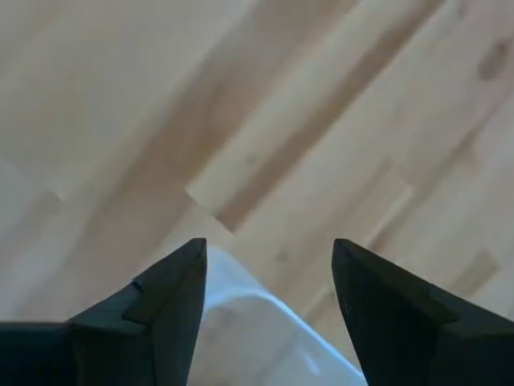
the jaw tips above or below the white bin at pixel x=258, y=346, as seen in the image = above
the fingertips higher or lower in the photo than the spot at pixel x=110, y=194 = lower
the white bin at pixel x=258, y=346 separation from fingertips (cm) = 16.7
